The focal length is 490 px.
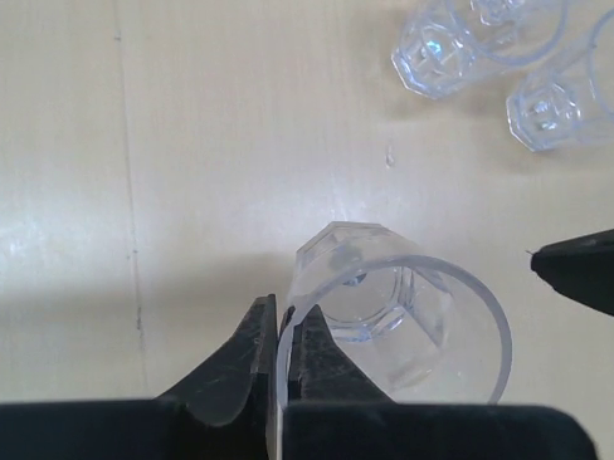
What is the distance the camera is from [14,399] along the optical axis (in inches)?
8.61

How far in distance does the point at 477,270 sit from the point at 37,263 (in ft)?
0.761

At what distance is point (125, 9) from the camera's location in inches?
9.72

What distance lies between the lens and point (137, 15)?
0.815 ft

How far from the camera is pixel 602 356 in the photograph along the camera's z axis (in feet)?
0.993

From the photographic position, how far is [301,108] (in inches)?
10.46

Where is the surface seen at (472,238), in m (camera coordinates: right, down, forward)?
(0.096, 0.005, 0.286)

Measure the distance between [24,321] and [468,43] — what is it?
0.281 metres

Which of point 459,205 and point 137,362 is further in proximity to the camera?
point 459,205

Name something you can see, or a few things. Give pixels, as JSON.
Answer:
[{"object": "small clear round cup", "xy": [388, 327]}]

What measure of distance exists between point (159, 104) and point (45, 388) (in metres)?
0.145

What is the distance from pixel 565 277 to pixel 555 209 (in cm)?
20.2

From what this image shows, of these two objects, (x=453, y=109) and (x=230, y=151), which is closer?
(x=230, y=151)

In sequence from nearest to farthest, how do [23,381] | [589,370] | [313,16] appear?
1. [23,381]
2. [313,16]
3. [589,370]

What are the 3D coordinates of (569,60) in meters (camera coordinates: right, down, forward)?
(0.166, -0.107, 0.314)

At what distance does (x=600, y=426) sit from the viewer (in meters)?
0.298

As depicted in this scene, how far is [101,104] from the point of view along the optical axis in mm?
240

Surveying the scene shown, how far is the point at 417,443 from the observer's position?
32 millimetres
